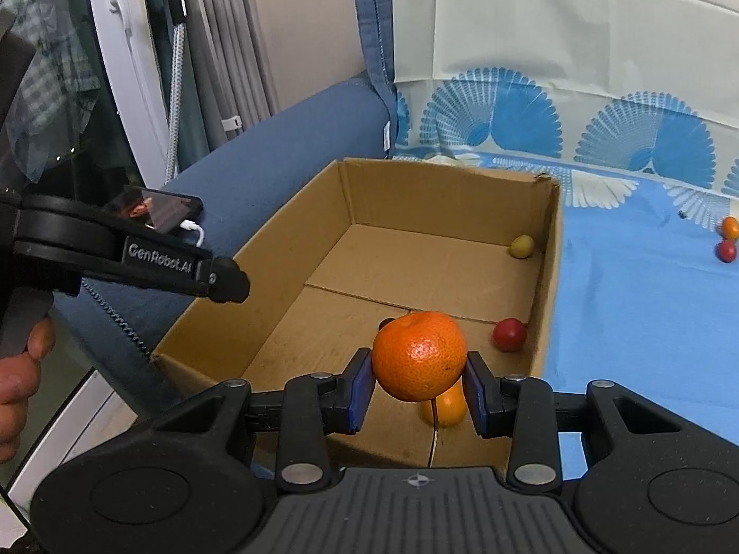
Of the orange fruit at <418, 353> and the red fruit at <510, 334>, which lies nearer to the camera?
orange fruit
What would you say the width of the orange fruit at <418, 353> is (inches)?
1.2
